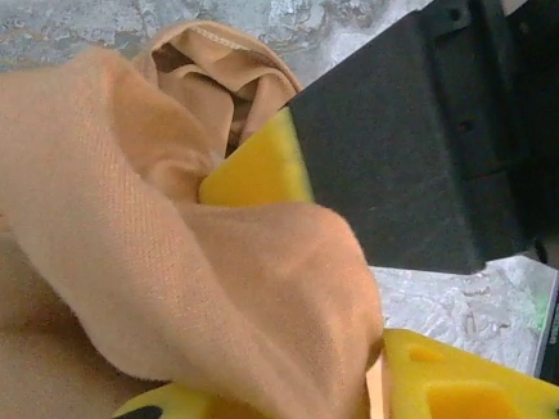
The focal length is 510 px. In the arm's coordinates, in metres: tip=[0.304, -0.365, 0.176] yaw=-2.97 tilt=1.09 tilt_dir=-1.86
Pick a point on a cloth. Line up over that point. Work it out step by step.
Cloth: pixel (90, 285)
Where the gripper would land: (106, 389)
Error right in the image ≈ -0.047 m
Error up in the image ≈ 0.007 m
Image right, in the arm's axes = (cos(yaw), sin(yaw)) = (cos(-2.97), sin(-2.97)) = (-0.985, -0.171)
Image up, in the arm's axes = (-sin(yaw), cos(yaw)) = (0.171, -0.985)
Move = error right × image right + error up × image up = -0.047 × (-0.985, -0.171) + 0.007 × (0.171, -0.985) = (0.047, 0.001) m
Goal = tip + move = (0.304, -0.365) + (0.047, 0.001) = (0.351, -0.364) m
Distance to move = √(0.047² + 0.001²) = 0.047 m
Lined up already (within 0.02 m)? 0.047 ≥ 0.02, so no
